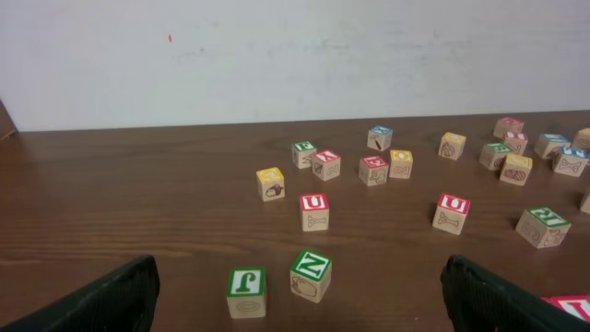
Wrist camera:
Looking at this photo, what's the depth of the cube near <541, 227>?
30.5 centimeters

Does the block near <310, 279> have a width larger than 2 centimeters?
yes

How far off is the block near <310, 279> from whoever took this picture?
25.4 centimeters

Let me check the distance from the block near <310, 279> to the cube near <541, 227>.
24.8 centimeters

